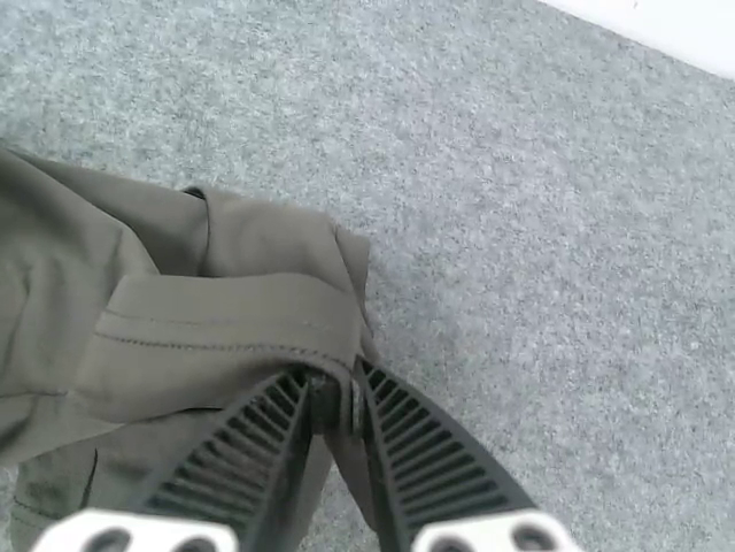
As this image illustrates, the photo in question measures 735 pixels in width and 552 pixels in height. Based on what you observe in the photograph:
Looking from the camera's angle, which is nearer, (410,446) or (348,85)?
(410,446)

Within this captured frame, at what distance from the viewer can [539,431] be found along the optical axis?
295 mm

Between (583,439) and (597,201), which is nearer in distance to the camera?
(583,439)

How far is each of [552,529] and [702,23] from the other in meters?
0.50

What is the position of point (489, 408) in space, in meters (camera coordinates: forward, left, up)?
(0.291, -0.063, -0.074)

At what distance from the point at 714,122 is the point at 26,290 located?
491 mm

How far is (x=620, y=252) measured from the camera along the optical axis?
13.98 inches

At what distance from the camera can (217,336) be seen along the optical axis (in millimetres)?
136

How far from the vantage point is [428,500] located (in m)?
0.08

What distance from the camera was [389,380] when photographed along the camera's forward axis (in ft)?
0.39

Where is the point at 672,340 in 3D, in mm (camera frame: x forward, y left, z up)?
(344, -195, -43)

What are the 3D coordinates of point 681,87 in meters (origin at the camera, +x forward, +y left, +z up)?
(0.430, -0.252, 0.156)

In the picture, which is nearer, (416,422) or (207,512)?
(207,512)

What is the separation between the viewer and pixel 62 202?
19.6 cm

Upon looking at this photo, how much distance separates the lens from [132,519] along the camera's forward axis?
0.07m

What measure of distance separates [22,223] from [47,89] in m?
0.12

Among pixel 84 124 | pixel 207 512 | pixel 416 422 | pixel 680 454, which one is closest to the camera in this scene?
pixel 207 512

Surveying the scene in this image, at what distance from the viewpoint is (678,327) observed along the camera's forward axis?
34.9 cm

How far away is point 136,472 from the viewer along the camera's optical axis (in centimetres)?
20.2

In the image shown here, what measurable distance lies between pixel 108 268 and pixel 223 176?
102 mm

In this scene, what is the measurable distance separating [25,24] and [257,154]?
14.1 cm

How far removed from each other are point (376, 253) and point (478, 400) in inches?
3.98

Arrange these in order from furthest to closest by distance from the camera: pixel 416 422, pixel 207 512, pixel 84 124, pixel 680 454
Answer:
pixel 680 454 > pixel 84 124 > pixel 416 422 > pixel 207 512
